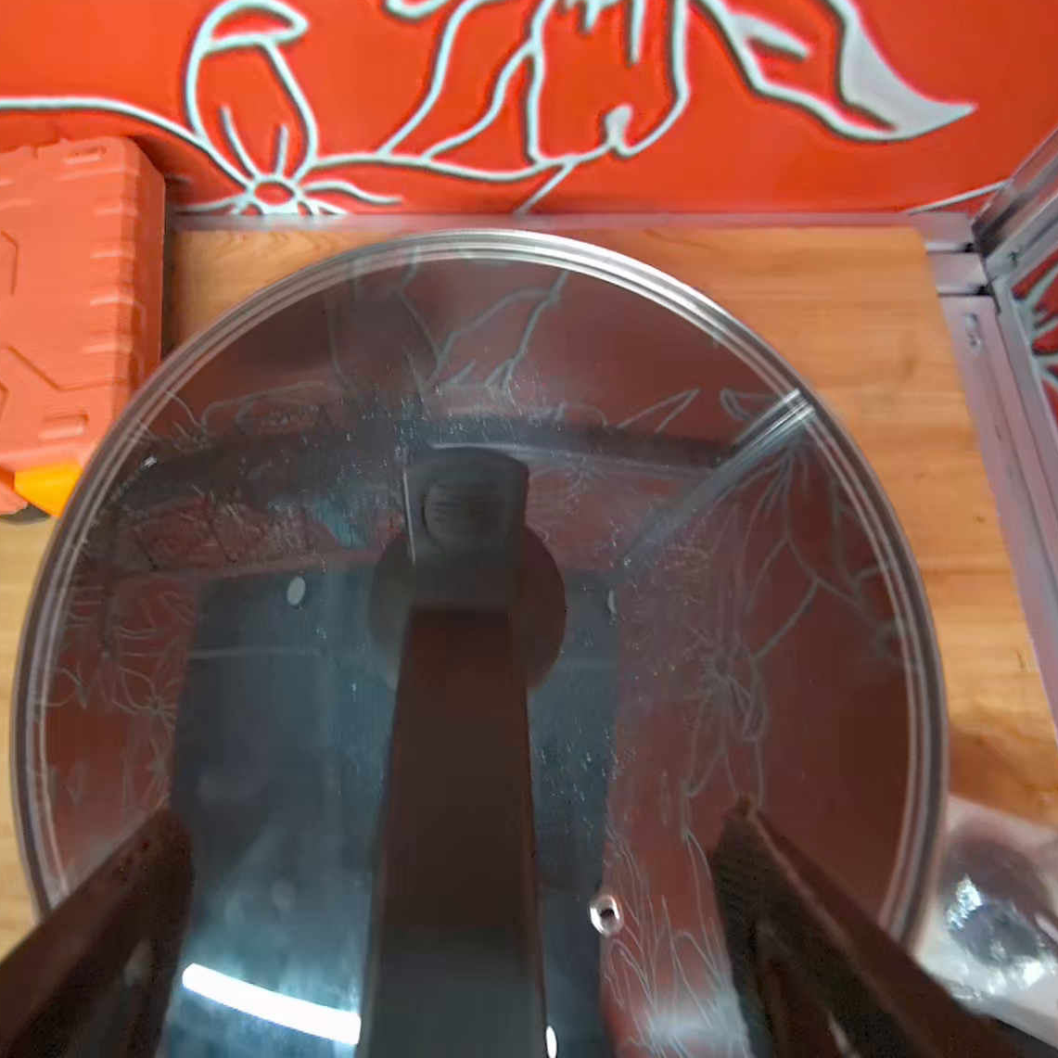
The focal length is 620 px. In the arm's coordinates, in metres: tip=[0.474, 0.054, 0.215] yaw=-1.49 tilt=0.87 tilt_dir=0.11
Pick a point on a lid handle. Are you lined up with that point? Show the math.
Lid handle: at (453, 716)
Going straight down, the gripper lands at: (467, 826)
Gap right in the picture: about -0.003 m
Gap up in the picture: about 0.020 m
Picture right, in the arm's axes = (cos(yaw), sin(yaw)) = (cos(-1.49), sin(-1.49)) = (0.081, -0.997)
Picture up, in the arm's axes = (-sin(yaw), cos(yaw)) = (0.997, 0.081)
Move = gap right * picture right + gap up * picture up = -0.003 * (0.081, -0.997) + 0.020 * (0.997, 0.081) = (0.020, 0.005) m
Goal = tip + move = (0.474, 0.054) + (0.020, 0.005) = (0.494, 0.059) m
Length of the move = sqrt(0.020^2 + 0.005^2) = 0.021 m
Lined up (within 0.02 m)? 0.021 >= 0.02, so no
